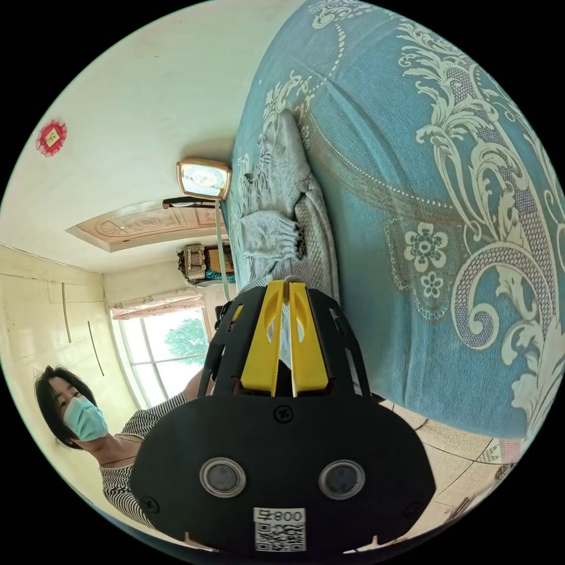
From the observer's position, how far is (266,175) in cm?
34.7

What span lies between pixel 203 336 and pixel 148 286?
1.47 m

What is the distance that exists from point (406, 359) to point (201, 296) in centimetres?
317.3

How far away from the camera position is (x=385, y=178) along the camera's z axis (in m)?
0.11

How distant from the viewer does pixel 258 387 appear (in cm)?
5.8

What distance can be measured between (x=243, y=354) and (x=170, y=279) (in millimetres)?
3332

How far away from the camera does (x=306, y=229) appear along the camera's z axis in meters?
0.21

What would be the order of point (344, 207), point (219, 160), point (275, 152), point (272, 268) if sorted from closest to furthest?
point (344, 207)
point (275, 152)
point (272, 268)
point (219, 160)

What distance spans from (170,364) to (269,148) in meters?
3.90

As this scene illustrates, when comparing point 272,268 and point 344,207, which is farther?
point 272,268

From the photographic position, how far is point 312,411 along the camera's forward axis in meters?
0.04

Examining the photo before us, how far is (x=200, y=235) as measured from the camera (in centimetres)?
198.9

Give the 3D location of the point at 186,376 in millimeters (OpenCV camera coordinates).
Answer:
(-2086, 1940, 2856)

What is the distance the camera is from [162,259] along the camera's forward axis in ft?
8.23

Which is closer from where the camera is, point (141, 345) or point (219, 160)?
point (219, 160)

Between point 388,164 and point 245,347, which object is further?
point 388,164

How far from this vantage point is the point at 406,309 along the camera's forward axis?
11.4 centimetres

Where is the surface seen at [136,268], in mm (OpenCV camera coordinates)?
(-2795, -351, 2367)

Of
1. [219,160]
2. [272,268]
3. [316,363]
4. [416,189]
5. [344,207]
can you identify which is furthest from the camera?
[219,160]

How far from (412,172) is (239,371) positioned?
0.584 feet

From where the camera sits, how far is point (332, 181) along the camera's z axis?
6.90 inches

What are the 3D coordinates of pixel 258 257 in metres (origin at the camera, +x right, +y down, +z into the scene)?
(-0.072, -0.082, 0.456)

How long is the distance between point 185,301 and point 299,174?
3.15 m
